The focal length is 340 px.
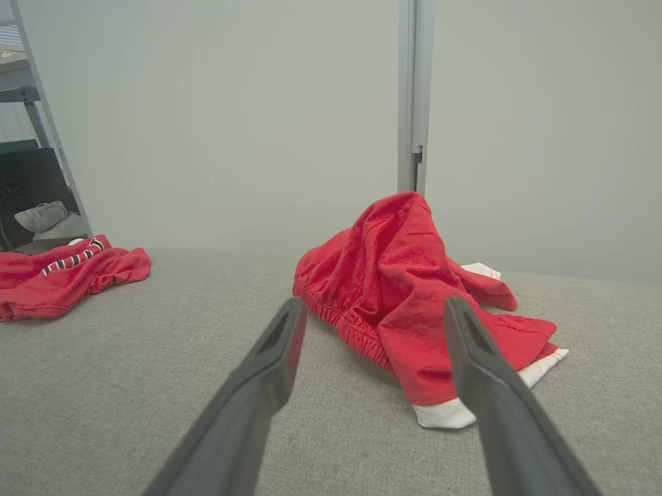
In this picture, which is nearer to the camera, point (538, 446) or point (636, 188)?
point (538, 446)

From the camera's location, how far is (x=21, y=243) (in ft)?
5.903

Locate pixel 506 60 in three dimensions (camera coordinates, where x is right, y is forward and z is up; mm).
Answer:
(312, 597, 336)

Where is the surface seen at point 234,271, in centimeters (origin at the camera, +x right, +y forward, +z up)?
(-13.1, 48.0, -3.4)

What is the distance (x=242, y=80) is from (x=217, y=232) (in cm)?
39.1

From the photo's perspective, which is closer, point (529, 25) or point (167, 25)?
point (529, 25)

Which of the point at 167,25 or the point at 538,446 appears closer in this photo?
the point at 538,446

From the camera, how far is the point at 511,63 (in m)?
0.596

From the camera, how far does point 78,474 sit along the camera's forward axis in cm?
21.5

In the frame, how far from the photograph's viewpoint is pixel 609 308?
334mm

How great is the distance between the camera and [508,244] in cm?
70.1

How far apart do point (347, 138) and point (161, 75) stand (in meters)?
0.475

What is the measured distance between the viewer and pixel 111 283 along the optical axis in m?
0.456

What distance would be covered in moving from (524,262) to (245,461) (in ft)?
2.536

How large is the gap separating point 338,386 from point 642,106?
0.697 meters

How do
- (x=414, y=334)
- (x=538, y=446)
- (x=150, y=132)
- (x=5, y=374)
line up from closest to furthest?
(x=538, y=446) < (x=414, y=334) < (x=5, y=374) < (x=150, y=132)

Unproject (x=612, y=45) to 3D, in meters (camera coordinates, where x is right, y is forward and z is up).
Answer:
(0.467, 0.529, 0.341)

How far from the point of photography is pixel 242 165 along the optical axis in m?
0.881

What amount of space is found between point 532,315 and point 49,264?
1.840 feet

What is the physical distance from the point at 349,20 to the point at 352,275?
2.016 ft

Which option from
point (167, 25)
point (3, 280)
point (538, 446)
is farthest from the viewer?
point (167, 25)

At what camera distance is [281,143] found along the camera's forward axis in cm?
82.6

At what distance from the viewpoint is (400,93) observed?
2.292 ft
